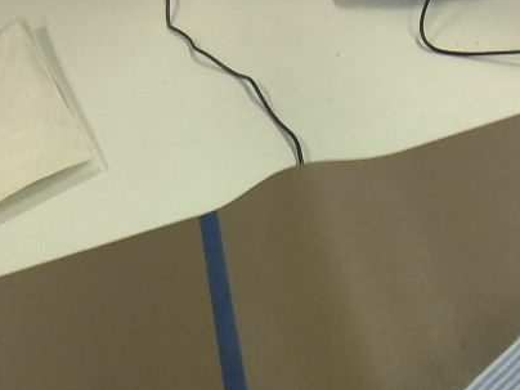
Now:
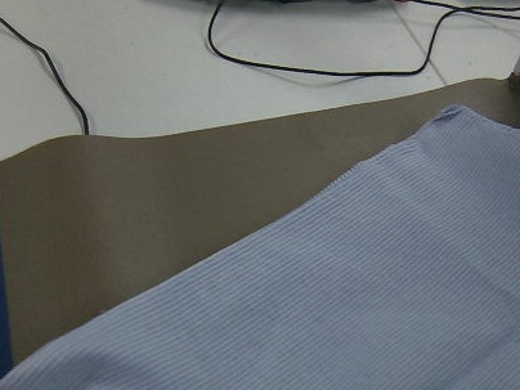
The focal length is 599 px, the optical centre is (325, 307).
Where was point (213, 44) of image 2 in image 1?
[426, 40]
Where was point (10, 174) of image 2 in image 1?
[235, 220]
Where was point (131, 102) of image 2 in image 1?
[344, 119]
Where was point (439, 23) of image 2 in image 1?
out of view
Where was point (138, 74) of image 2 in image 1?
[347, 87]
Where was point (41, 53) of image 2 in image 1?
[247, 81]
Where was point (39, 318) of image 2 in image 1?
out of view
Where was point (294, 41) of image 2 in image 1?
out of view
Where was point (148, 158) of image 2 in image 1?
[389, 184]
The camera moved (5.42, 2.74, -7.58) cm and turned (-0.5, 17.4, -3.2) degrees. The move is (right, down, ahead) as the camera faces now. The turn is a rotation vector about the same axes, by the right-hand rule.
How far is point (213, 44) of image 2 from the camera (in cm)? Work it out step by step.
In image 1: (426, 40)
Lens distortion: small
With the camera's turn undone = (426, 40) rotated by (0.5, -17.4, 3.2) degrees = (258, 37)
Disparity in x = 258 - 213 = 45 px
Pixels from centre = 258 - 325 = -67 px
Depth = (focal length · move right - pixels from centre · move ahead) / disparity = (599 · 5.42 - (-67) · (-7.58)) / 45 = (3246.58 - 507.86) / 45 = 2738.72 / 45 = 60.9 cm
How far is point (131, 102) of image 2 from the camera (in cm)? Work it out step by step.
In image 1: (344, 119)
Lens distortion: small
With the camera's turn undone = (344, 119) rotated by (0.5, -17.4, 3.2) degrees = (169, 103)
Disparity in x = 169 - 131 = 38 px
Pixels from centre = 169 - 325 = -156 px
Depth = (focal length · move right - pixels from centre · move ahead) / disparity = (599 · 5.42 - (-156) · (-7.58)) / 38 = (3246.58 - 1182.48) / 38 = 2064.1 / 38 = 54.3 cm
